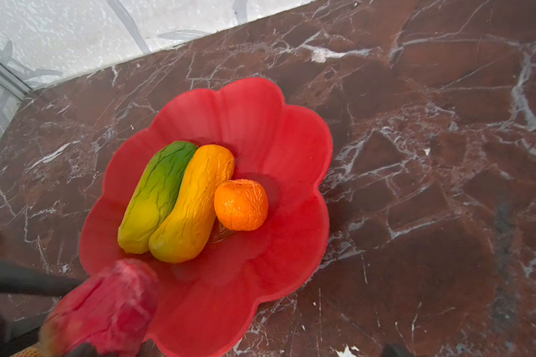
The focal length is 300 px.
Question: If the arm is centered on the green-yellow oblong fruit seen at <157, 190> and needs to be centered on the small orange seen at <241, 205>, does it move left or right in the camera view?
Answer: right

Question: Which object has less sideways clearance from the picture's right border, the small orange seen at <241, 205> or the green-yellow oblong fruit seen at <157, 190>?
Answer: the small orange

